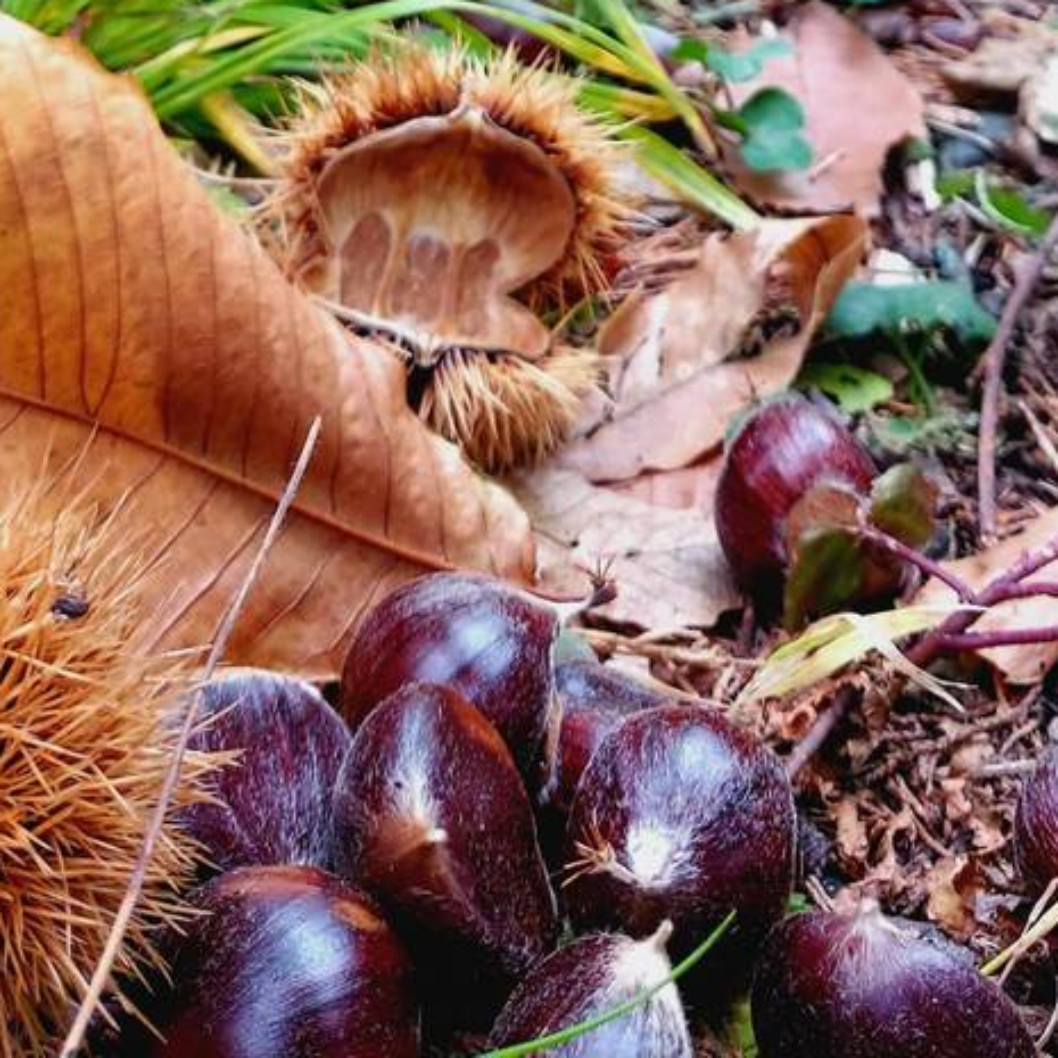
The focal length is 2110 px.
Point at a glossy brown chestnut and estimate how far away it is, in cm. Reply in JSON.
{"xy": [444, 842], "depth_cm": 21.7}
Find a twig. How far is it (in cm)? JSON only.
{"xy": [1002, 344], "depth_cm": 32.9}
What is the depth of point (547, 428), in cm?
30.8
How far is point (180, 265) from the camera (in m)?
0.255
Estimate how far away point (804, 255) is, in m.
0.323
